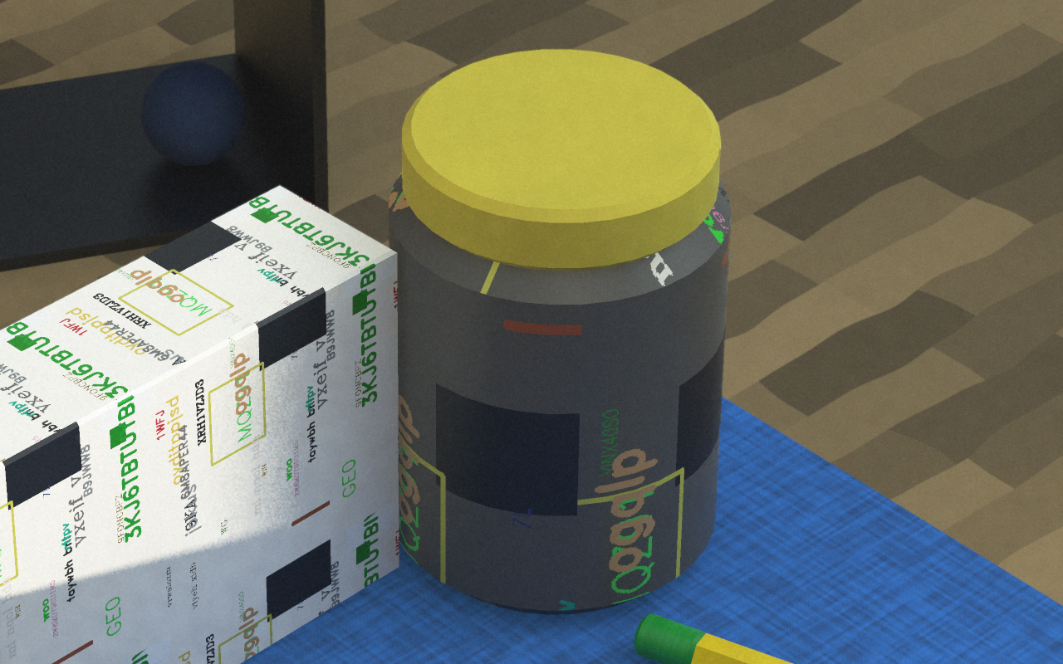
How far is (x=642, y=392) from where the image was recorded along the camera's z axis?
0.831m

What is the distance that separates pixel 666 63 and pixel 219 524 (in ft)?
6.229

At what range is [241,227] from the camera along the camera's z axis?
836 mm

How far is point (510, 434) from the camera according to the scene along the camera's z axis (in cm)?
83.3

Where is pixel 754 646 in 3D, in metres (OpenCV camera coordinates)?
(0.048, 0.067, 0.859)

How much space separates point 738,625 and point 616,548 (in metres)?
0.034

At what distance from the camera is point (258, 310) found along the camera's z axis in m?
0.811

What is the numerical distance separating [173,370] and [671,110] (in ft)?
0.398

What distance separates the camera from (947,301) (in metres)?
2.477

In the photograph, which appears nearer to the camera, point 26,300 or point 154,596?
point 154,596

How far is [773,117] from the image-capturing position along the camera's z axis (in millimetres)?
2650

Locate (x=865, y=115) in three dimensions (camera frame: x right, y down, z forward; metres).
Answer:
(0.221, -0.143, 2.654)

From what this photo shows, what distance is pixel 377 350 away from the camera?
0.840 metres

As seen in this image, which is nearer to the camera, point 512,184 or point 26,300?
point 512,184

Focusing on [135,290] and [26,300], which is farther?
[26,300]

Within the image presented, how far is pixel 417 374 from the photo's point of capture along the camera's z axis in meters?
0.842

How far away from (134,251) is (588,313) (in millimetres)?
1717

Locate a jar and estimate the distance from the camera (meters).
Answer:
(559, 329), 0.816 meters
